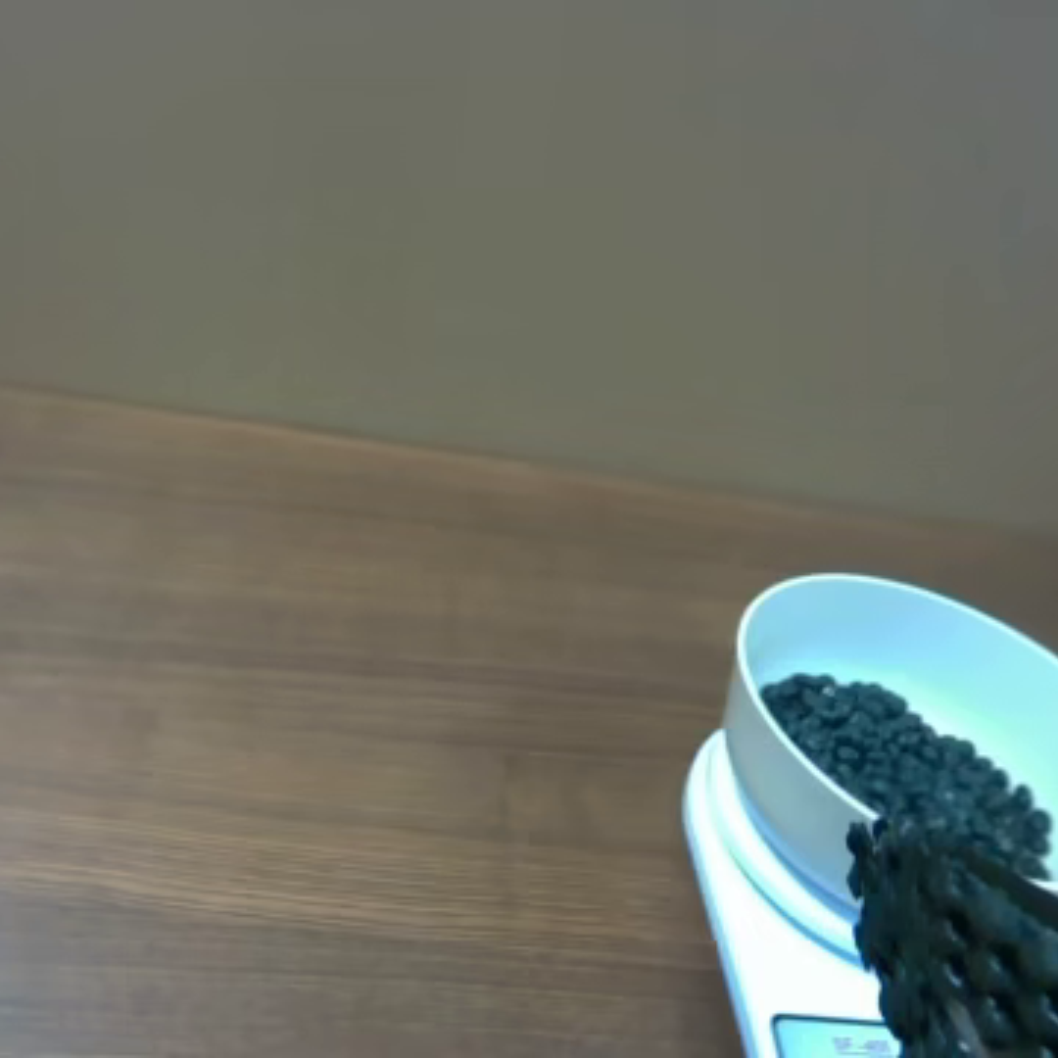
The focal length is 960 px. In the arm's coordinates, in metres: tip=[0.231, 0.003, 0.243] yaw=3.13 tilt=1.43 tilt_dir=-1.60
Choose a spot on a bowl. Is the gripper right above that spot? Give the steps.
Bowl: pixel (1024, 692)
Where the gripper would land: below the picture
Error right in the picture ≈ 0.290 m
Error up in the picture ≈ 0.250 m
Picture right, in the arm's axes = (cos(yaw), sin(yaw)) = (cos(3.13), sin(3.13)) = (-1.000, 0.012)
Picture up, in the arm's axes = (-sin(yaw), cos(yaw)) = (-0.012, -1.000)
Move = error right * picture right + error up * picture up = 0.290 * (-1.000, 0.012) + 0.250 * (-0.012, -1.000) = (-0.293, -0.247) m
Target = tip + move = (0.231, 0.003) + (-0.293, -0.247) = (-0.062, -0.244) m
Distance to move = sqrt((-0.293)^2 + (-0.247)^2) = 0.383 m
Lined up (within 0.02 m)? 0.383 >= 0.02, so no
